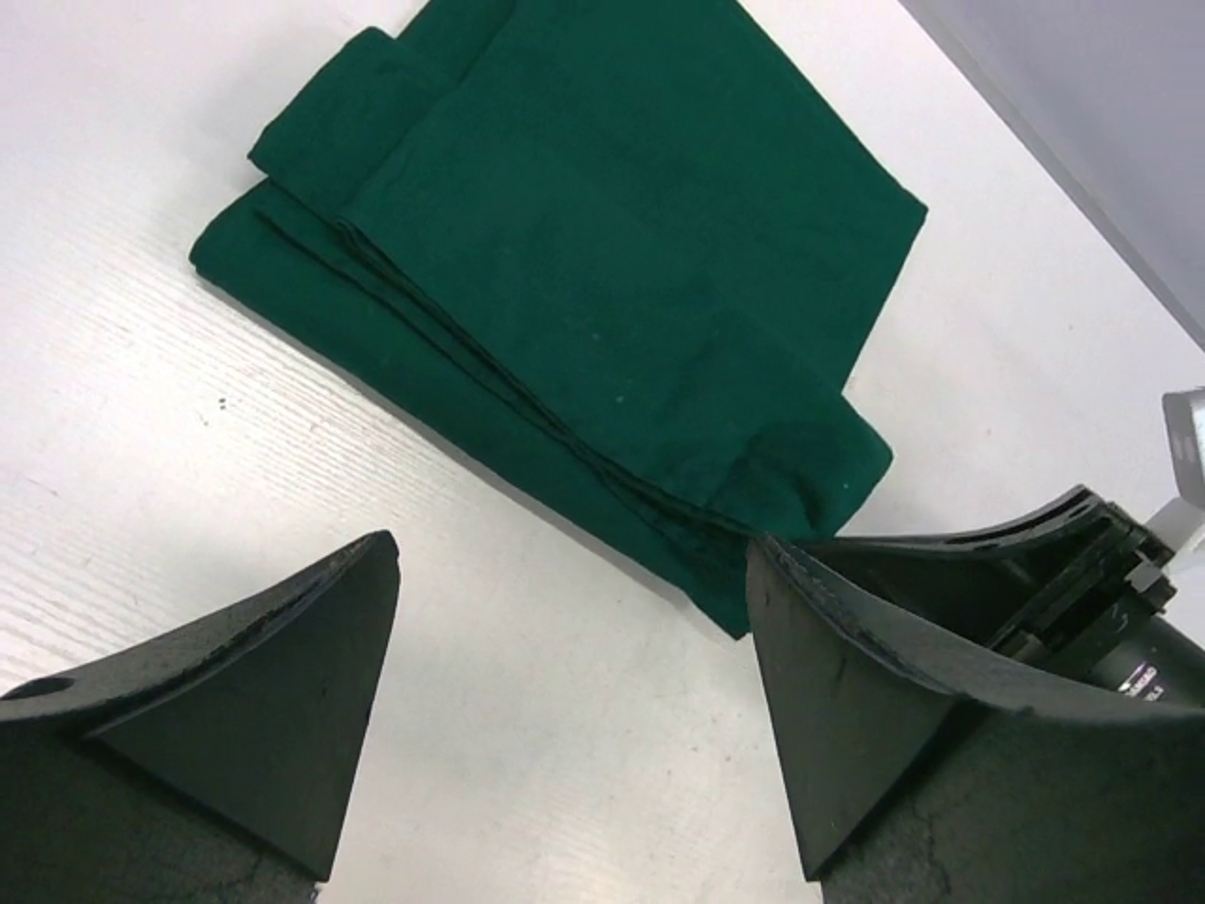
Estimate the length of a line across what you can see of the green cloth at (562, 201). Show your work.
True span ≈ 32.7 cm
Edge pixels: (340, 52), (838, 388)
Apparent span = √((838 − 340)² + (388 − 52)²) = 601 px
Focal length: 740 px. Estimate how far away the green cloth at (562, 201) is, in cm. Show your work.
Distance from the camera = focal length × true span / apparent span = 740 × 32.7 / 601 = 40.3 cm
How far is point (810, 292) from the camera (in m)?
0.460
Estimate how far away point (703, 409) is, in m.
0.385
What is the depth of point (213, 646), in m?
0.087
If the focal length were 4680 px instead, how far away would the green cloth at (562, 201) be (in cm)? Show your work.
Distance from the camera = focal length × true span / apparent span = 4680 × 32.7 / 601 = 254.6 cm
